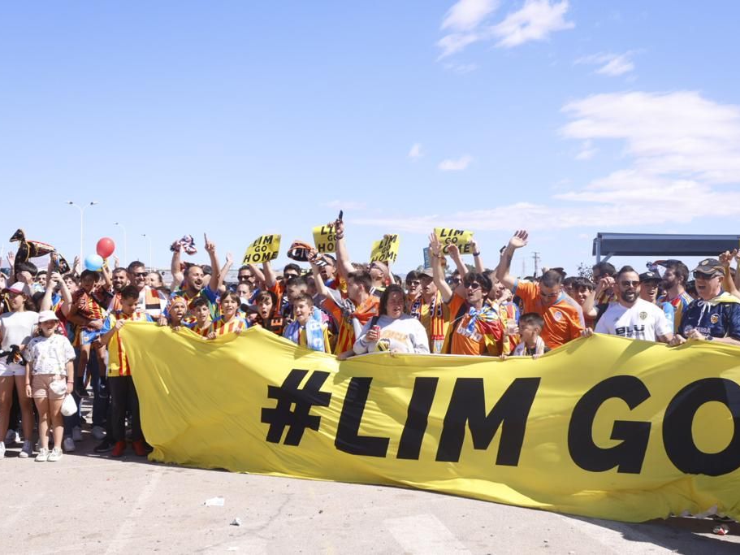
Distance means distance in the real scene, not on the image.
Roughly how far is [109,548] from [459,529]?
2510 millimetres

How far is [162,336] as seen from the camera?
26.3ft

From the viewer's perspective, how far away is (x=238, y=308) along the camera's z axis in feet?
27.4

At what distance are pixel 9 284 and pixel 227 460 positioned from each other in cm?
613

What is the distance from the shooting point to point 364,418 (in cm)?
684

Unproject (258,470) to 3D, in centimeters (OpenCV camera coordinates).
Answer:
(-111, 192, 723)

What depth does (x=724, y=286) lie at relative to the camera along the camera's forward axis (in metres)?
7.51

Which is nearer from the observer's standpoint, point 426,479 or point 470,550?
point 470,550

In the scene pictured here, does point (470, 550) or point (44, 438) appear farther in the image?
point (44, 438)

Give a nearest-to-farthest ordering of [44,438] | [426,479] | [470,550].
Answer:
[470,550]
[426,479]
[44,438]

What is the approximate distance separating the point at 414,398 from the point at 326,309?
216 centimetres

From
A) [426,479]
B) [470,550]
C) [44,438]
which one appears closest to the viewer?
[470,550]

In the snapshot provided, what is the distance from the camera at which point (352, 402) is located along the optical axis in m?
6.96

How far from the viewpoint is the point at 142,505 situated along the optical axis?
20.2 feet

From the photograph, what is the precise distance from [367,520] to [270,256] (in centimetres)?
511

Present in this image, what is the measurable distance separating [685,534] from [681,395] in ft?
3.39

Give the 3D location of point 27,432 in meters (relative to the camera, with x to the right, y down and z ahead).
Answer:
(-3.89, 1.76, 8.25)

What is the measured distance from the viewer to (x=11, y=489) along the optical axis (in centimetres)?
673

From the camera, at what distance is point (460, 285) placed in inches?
299

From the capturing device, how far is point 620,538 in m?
5.16

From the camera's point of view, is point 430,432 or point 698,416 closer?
point 698,416

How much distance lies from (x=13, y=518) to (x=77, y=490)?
86cm

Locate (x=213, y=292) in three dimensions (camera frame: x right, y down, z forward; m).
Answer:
(-1.99, 0.19, 9.18)
